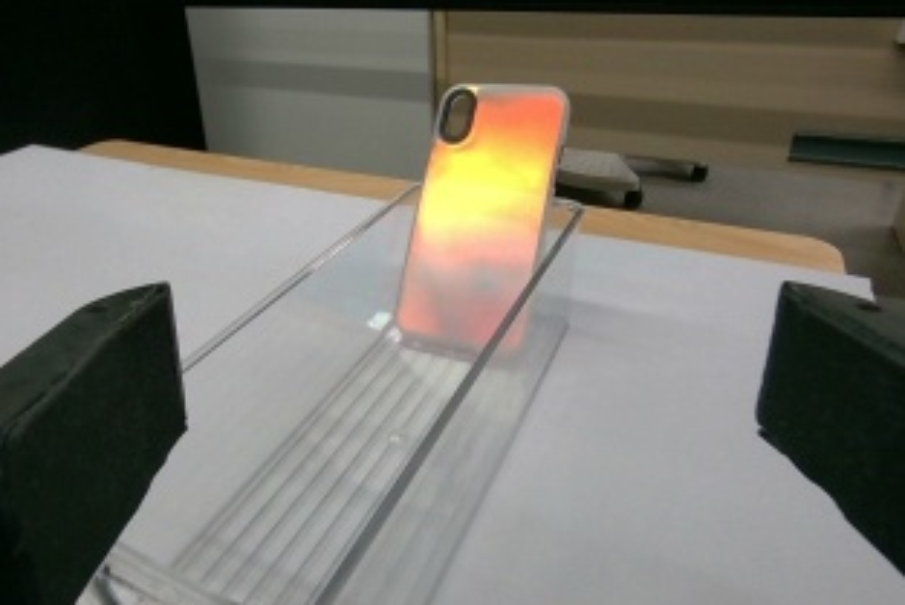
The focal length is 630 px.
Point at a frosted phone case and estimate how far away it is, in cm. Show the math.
Position in the image: (498, 128)
Endpoints: (453, 347), (508, 89)
Size in pixels = sqrt((508 - 453)^2 + (347 - 89)^2) = 264 px
Physical size: about 14.4 cm
Depth = focal length * physical size / size in pixels = 630 * 14.4 / 264 = 34.4 cm
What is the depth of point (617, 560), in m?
0.226
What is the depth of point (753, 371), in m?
0.315
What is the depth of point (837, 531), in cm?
23.2
